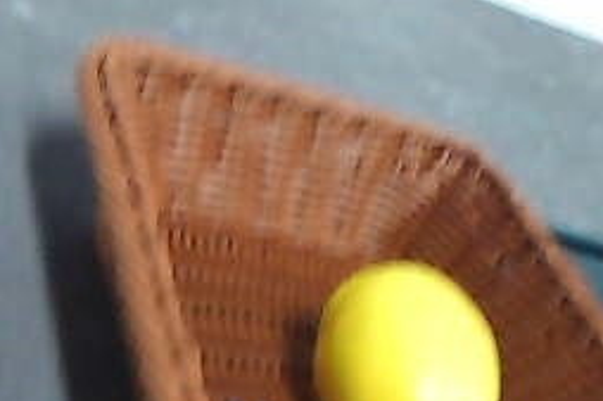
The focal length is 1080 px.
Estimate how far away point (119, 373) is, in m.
0.350
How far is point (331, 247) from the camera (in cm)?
45.0
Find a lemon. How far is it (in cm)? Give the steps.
Position in the image: (407, 357)
Edge pixels: (315, 351), (499, 375)
Size in pixels = √((499 − 315)² + (375 − 351)²) = 186 px
Real size ≈ 5.8 cm
Distance = focal length × real size ÷ size in pixels = 1080 × 5.8 ÷ 186 = 33.7 cm
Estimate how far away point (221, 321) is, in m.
0.379
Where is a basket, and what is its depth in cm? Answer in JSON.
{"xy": [255, 188], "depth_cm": 43.1}
